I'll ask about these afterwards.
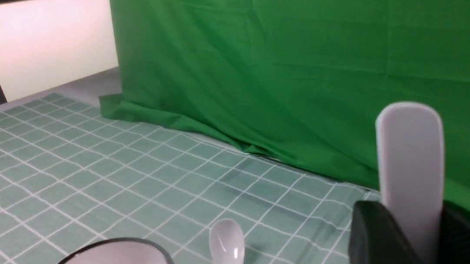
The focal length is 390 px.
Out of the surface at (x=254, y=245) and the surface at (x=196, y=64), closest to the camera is the surface at (x=254, y=245).
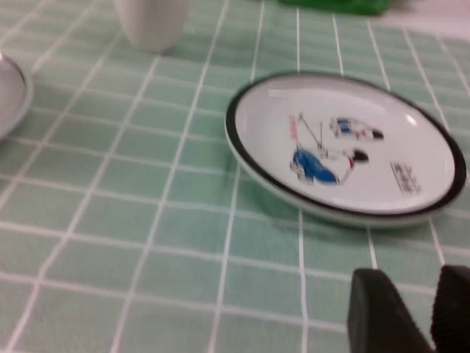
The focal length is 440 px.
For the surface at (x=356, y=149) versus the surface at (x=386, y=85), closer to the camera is the surface at (x=356, y=149).
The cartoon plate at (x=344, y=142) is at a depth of 371 mm.
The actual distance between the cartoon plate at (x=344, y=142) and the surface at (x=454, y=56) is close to 279 mm.
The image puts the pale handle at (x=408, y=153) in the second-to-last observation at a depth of 104 mm.
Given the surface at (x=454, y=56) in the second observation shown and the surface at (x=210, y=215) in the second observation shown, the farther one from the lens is the surface at (x=454, y=56) in the second observation shown.
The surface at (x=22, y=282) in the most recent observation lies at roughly 241 mm from the camera.
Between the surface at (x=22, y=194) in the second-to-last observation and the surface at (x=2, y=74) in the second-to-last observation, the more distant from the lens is the surface at (x=2, y=74) in the second-to-last observation.
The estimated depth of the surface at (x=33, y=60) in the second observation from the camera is 407 mm.
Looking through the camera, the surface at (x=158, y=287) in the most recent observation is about 249 mm away.
